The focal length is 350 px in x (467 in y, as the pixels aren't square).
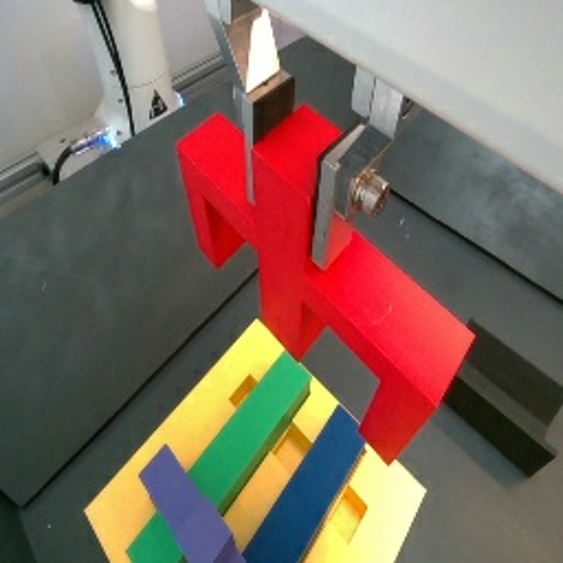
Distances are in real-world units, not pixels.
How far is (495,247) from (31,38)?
2.882 feet

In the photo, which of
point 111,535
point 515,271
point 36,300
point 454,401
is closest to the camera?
point 111,535

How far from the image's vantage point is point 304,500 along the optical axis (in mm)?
298

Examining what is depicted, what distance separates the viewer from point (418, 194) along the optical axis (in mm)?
610

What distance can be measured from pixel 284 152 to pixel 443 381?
3.44 inches

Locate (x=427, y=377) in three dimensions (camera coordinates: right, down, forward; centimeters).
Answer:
(5.7, 2.6, 12.7)

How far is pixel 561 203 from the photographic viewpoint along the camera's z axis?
1.672 ft

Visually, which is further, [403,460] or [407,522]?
[403,460]

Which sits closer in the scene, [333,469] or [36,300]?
[333,469]

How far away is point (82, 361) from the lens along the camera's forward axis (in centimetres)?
39.9

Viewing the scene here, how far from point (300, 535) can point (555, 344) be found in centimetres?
42.5

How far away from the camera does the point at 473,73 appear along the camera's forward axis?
0.198 ft

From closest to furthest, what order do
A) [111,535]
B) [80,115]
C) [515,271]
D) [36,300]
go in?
[111,535], [36,300], [515,271], [80,115]

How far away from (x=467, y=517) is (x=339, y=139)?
38.2cm

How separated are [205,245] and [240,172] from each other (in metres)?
0.062

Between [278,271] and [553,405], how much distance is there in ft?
1.381

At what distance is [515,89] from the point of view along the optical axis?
0.187ft

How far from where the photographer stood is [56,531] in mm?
359

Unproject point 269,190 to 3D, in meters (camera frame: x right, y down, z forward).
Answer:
(-0.002, -0.028, 0.137)

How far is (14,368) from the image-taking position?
363 mm

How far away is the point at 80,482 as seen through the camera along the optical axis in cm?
38.4

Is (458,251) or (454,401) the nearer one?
(454,401)

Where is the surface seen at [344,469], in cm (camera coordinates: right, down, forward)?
(6.3, 12.6, 31.1)
